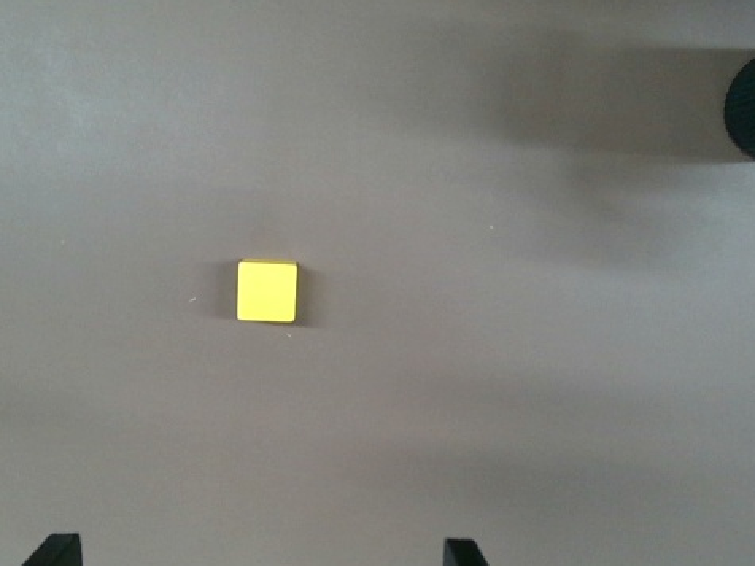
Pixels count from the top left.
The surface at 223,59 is 0mm above the work surface.
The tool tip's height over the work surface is 424mm.
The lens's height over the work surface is 574mm.
